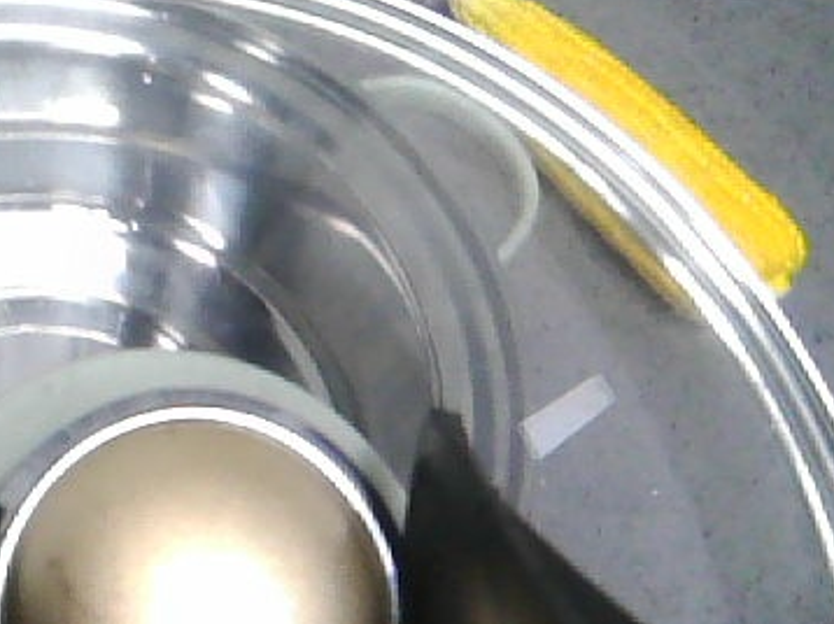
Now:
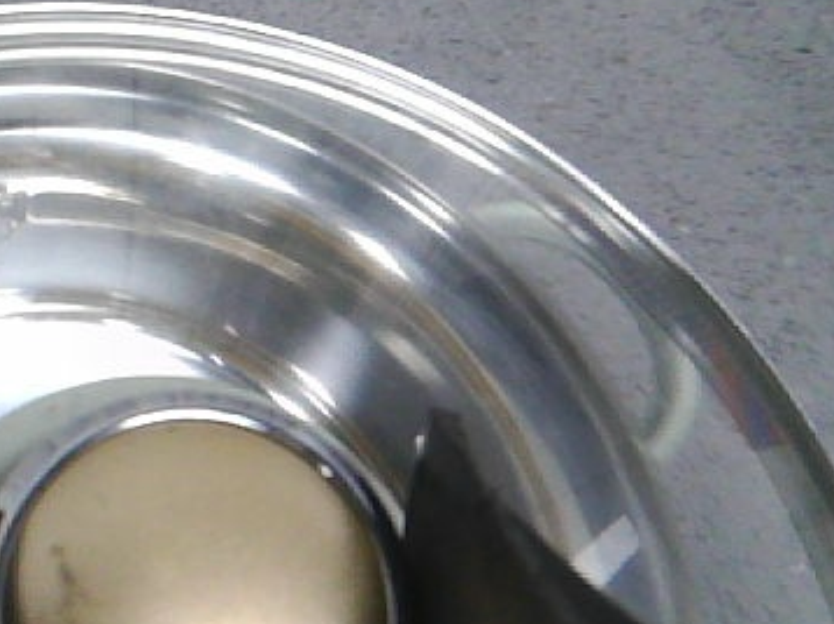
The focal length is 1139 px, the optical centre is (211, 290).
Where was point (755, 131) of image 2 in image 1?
[654, 58]
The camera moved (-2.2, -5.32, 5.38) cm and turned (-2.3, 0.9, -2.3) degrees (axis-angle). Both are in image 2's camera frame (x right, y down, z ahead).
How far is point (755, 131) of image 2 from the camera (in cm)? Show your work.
Same point in image 1: (654, 58)
Lens distortion: small
Corrected for the turn = (654, 58) rotated by (2.3, -0.9, 2.3) degrees = (647, 29)
Disparity in x = 647 - 755 = -108 px
Pixels from centre = 647 - 211 = 436 px
Depth = (focal length * move right - pixels from centre * move ahead) / disparity = (1139 * (-2.2) - 436 * 5.38) / (-108) = (-2505.8 - 2345.68) / (-108) = -4851.48 / (-108) = 44.9 cm
